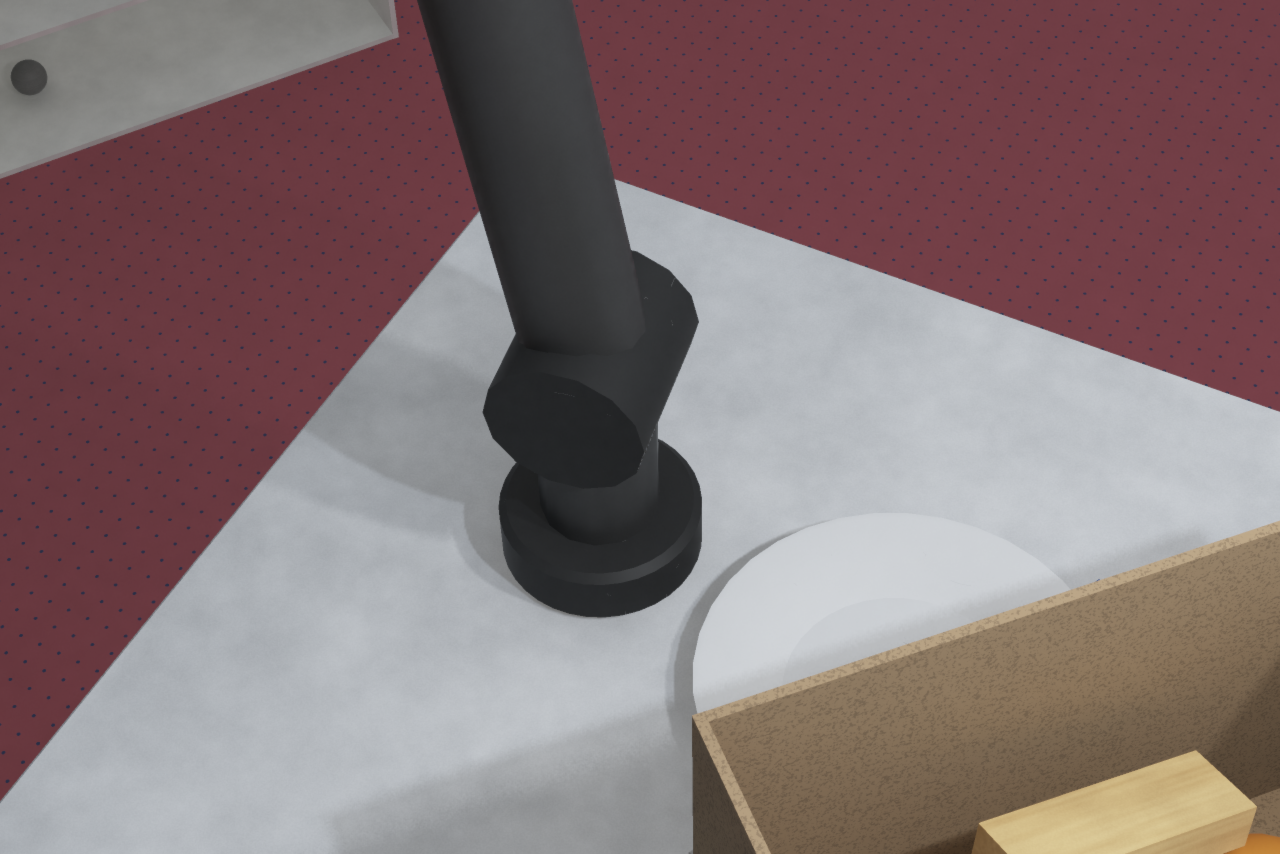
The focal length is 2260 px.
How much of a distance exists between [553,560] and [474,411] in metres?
0.140

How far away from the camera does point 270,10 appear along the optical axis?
2.834 m

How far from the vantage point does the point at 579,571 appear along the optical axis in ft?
3.613

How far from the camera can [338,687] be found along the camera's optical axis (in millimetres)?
1102

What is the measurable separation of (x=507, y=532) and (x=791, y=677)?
15.7 cm

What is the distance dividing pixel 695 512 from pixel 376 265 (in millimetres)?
1477

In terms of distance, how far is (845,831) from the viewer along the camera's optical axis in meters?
0.925

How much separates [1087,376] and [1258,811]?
0.276 m

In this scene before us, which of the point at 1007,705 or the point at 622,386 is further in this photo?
the point at 622,386

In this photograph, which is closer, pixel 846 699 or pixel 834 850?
pixel 846 699

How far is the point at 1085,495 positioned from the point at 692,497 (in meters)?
0.208

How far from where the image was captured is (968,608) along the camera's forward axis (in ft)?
3.666

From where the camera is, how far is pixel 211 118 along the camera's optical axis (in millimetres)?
2715

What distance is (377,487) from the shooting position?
3.883 feet

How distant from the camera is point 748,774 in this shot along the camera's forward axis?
0.863 m

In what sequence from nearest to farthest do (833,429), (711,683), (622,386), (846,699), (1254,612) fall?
(846,699)
(1254,612)
(622,386)
(711,683)
(833,429)

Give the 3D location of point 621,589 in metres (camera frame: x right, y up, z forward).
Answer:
(-0.009, -0.079, 1.105)

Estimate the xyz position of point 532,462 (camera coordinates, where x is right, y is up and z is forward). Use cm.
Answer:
(-5.0, -1.7, 105.5)

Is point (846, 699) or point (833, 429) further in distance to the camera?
point (833, 429)

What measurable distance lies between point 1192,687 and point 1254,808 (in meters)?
0.061

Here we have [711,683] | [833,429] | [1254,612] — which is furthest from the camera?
[833,429]

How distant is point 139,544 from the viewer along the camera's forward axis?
2.298m

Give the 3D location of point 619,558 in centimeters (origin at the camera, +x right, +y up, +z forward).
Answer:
(-1.0, -6.4, 110.6)
